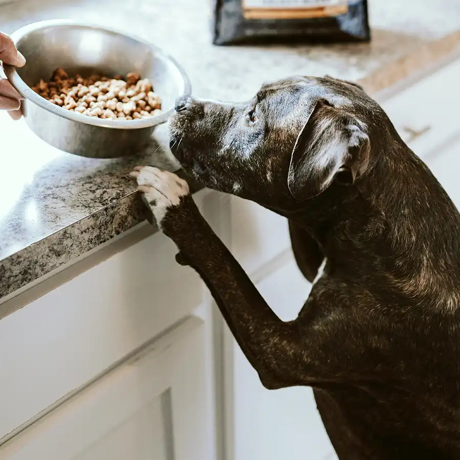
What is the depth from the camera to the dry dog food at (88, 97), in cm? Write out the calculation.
Edge pixels: (33, 91), (159, 98)
Real size parallel to the image plane: about 20.4 cm
Size in pixels = sqrt((159 - 33)^2 + (98 - 91)^2) = 126 px
Focal length: about 740 px
Distance = focal length * real size / size in pixels = 740 * 20.4 / 126 = 119.8 cm
